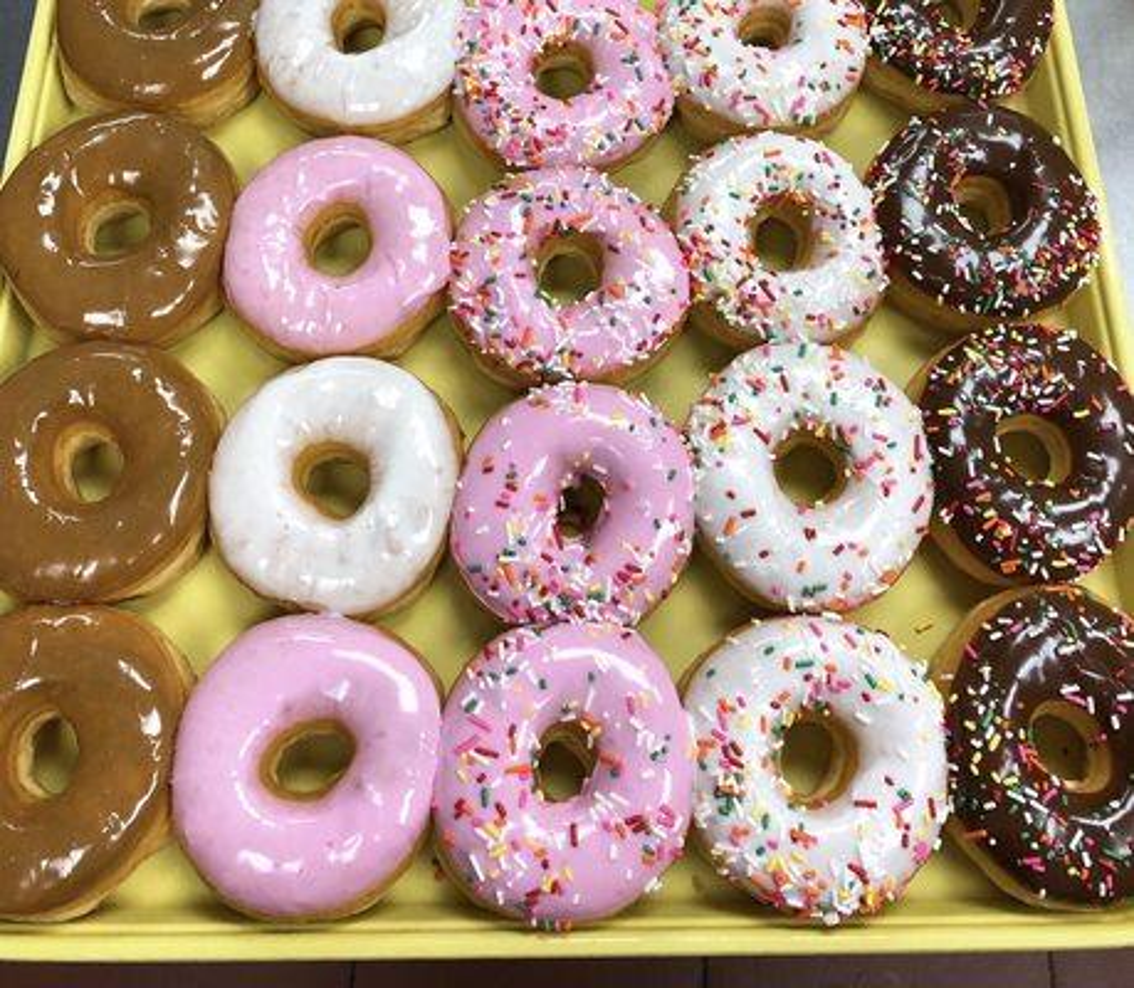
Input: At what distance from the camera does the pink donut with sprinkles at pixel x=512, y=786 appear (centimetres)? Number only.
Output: 49.4
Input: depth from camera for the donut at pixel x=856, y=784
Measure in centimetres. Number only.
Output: 50.7
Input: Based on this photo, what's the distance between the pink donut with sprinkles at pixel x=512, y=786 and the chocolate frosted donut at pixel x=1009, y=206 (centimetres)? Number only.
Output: 27.8
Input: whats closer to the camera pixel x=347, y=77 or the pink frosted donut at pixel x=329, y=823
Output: pink frosted donut at pixel x=329, y=823
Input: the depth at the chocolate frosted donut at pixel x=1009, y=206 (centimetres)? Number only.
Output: 59.9
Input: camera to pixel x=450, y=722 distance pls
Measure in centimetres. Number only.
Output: 50.6
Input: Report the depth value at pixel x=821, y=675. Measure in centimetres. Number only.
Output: 51.4
